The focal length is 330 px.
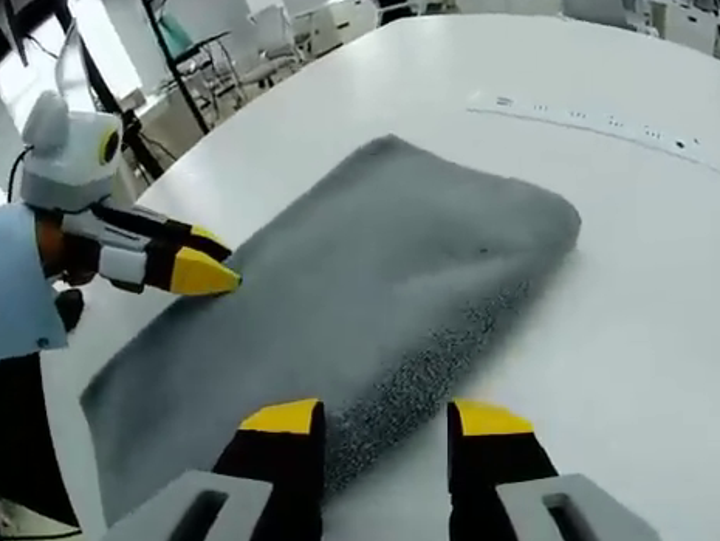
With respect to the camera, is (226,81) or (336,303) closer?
(336,303)

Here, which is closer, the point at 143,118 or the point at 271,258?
the point at 271,258

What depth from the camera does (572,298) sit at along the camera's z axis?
0.499ft

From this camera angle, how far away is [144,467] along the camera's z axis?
0.14m

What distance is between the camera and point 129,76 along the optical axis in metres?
2.85

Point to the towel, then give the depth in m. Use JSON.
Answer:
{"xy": [375, 286], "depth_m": 0.171}

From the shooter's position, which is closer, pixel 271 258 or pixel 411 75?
pixel 271 258

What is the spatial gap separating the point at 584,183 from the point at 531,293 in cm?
11.1

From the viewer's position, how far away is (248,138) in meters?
0.43

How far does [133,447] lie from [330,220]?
0.21 metres

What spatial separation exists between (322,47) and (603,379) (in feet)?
14.32

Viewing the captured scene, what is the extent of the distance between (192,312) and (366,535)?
17.7 centimetres

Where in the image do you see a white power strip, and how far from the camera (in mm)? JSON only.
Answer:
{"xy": [593, 126], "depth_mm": 231}

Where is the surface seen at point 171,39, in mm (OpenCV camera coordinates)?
(-989, -1156, 1142)

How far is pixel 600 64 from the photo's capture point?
0.31 m

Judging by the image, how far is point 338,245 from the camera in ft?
0.66

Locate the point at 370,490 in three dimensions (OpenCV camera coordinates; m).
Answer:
(0.004, 0.103, 0.128)

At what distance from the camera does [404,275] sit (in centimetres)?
16.9

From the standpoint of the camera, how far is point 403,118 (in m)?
0.33
